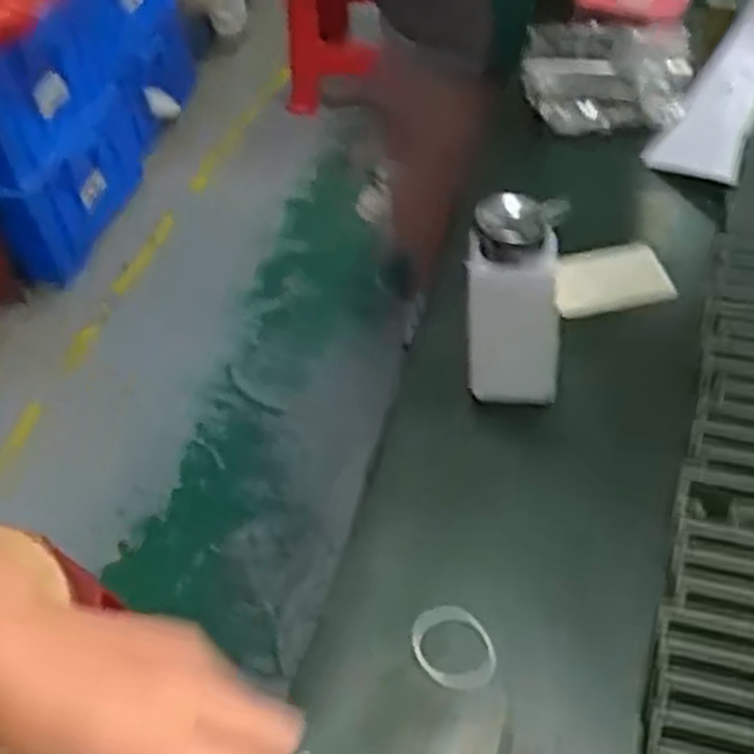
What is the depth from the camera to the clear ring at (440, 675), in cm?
47.2
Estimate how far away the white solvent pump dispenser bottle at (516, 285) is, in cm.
55.3
